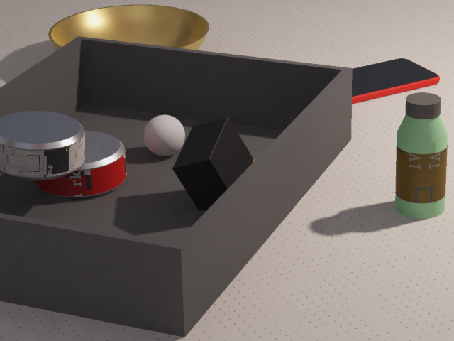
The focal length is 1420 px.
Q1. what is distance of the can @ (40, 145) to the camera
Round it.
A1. 122 centimeters.

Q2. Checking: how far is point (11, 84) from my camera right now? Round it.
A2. 136 centimeters.

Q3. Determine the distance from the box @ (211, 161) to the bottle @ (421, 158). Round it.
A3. 18 centimeters.

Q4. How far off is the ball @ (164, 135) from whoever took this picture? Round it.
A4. 135 centimeters.

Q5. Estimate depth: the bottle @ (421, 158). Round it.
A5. 122 centimeters.

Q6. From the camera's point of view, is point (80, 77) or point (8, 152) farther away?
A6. Point (80, 77).

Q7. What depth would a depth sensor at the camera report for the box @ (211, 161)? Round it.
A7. 122 centimeters.

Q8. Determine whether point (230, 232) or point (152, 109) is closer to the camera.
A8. Point (230, 232).

